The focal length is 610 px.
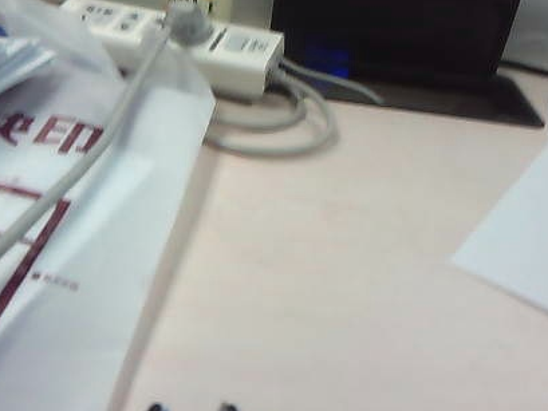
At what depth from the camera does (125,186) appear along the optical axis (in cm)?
33.4

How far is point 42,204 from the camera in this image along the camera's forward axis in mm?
299

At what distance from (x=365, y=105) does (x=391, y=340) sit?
0.877ft

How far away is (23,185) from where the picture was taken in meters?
0.32

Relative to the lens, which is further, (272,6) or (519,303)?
(272,6)

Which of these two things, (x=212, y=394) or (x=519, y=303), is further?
(x=519, y=303)

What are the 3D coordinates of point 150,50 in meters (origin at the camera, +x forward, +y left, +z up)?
(0.433, 0.089, 0.113)

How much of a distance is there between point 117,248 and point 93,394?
0.251ft

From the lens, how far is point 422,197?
414 mm

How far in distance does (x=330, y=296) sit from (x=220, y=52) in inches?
9.13

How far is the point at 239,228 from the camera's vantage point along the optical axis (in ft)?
1.19

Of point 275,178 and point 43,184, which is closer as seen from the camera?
point 43,184

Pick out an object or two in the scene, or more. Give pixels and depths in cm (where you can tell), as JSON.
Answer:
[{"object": "cable", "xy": [15, 234]}, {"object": "power strip", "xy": [244, 60], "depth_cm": 46.4}]

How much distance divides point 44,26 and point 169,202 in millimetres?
215

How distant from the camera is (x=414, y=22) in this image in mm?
578

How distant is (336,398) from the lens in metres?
0.27

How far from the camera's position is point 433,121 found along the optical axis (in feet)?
1.68

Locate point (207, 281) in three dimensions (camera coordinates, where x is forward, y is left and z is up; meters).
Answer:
(0.322, 0.035, -0.040)
